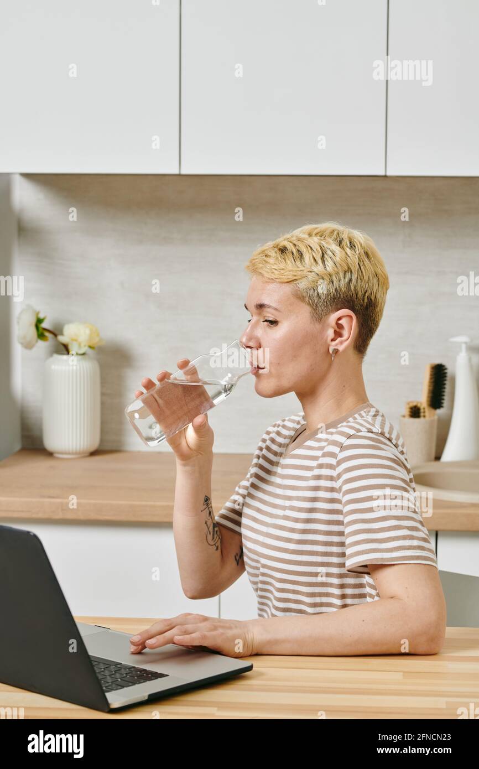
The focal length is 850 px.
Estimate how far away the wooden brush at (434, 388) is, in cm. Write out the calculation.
Opposite edges: (437, 363), (432, 414)
Actual size across the line of sight ≈ 14.4 cm
Size in pixels = √((437 − 432)² + (414 − 363)²) = 51 px
Distance = focal length × actual size / size in pixels = 850 × 14.4 / 51 = 240.0 cm
